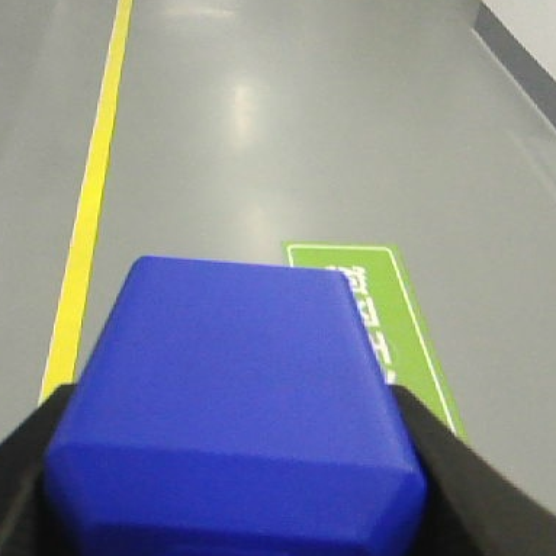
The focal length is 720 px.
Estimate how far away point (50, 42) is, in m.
2.62
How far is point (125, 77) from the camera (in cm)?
245.0
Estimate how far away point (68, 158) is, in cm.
202.3
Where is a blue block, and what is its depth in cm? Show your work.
Position in the image: (232, 469)
Edges: (51, 444), (410, 444)
Size in the image = 410 - 51 = 359 px
True size ≈ 4.6 cm
Depth = focal length * true size / size in the image = 720 * 4.6 / 359 = 9.2 cm
